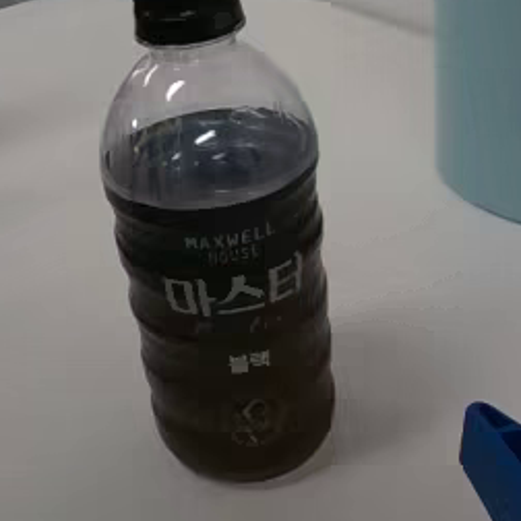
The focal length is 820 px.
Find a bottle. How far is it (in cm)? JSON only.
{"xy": [207, 170], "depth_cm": 23.1}
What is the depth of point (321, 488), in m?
0.286
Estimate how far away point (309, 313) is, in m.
0.264
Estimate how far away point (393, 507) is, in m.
0.274
